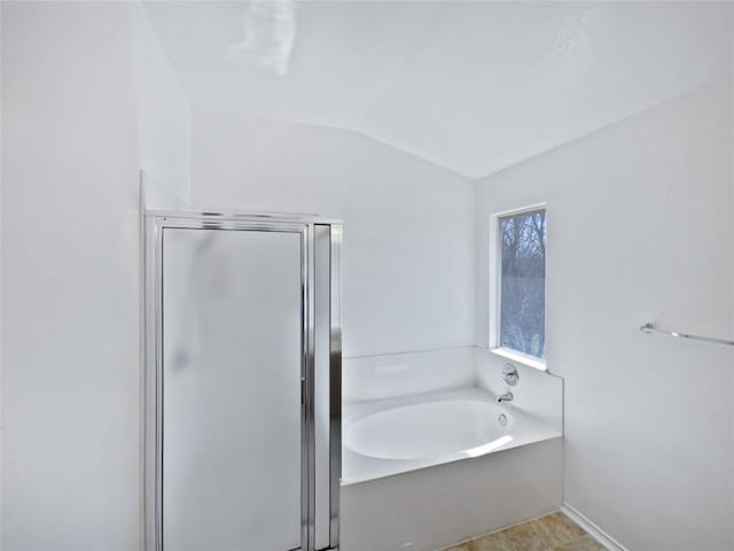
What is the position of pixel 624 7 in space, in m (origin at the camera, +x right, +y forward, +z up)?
(0.91, 1.17, 0.95)

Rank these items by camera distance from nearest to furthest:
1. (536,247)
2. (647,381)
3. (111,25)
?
(111,25)
(647,381)
(536,247)

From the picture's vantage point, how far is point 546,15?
1.26 metres

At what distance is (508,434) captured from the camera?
2090mm

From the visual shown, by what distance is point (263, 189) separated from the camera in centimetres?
232

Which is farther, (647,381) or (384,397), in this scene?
(384,397)

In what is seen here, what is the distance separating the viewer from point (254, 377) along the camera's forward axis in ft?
4.74

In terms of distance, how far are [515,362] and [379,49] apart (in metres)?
2.19

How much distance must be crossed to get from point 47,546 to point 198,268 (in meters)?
0.90

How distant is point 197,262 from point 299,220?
0.46 metres

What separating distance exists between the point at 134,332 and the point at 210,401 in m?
0.41

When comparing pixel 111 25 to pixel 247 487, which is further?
pixel 247 487

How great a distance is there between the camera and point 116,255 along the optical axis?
1.11m

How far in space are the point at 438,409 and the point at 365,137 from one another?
7.28 feet

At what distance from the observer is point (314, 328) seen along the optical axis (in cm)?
152

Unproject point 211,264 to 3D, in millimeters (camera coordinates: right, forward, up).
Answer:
(-650, 1381, 46)

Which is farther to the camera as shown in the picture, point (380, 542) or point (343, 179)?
point (343, 179)

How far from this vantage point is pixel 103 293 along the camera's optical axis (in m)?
1.05

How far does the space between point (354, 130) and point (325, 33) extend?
1086 mm

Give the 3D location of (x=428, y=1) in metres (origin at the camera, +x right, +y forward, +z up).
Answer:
(0.24, 1.30, 1.07)

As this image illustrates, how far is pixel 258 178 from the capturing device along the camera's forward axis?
2309 millimetres

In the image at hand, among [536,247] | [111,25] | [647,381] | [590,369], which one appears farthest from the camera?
[536,247]

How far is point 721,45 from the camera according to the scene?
4.06 feet
